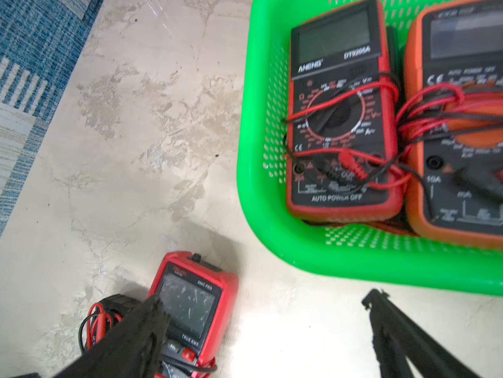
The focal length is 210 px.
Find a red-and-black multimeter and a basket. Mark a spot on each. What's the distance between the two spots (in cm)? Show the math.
Red-and-black multimeter: at (341, 82), depth ≈ 18.2 cm
Basket: at (354, 251), depth ≈ 13.7 cm
Gap across the image ≈ 12.3 cm
Depth gap = 18.2 − 13.7 = 4.5 cm
Distance = √(gap across the image² + depth gap²) = √(12.3² + 4.5²) = 13.1 cm
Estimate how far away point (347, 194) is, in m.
0.15
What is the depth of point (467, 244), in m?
0.14
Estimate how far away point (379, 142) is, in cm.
16.0
